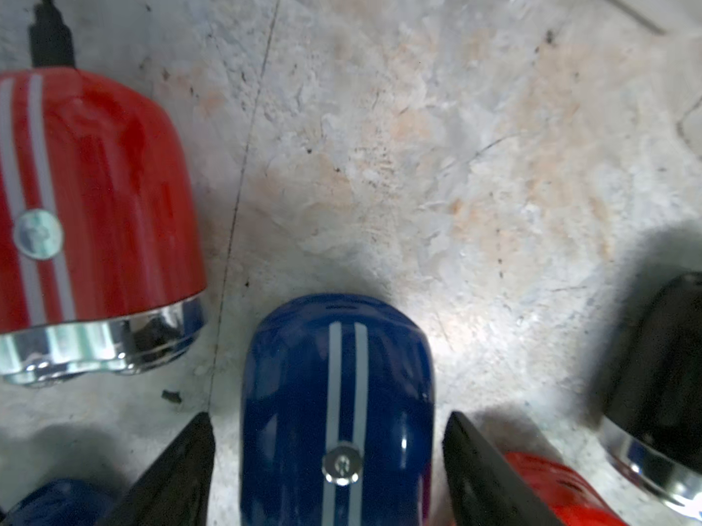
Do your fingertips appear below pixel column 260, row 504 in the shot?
no
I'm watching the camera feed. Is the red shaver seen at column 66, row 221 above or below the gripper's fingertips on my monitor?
above
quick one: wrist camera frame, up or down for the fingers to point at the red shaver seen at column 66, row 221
up
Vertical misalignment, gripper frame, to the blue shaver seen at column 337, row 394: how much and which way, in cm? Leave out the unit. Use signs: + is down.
-1.8
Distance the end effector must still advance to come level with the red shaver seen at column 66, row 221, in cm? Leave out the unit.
0.6
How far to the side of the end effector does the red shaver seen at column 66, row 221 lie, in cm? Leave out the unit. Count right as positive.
-5.9
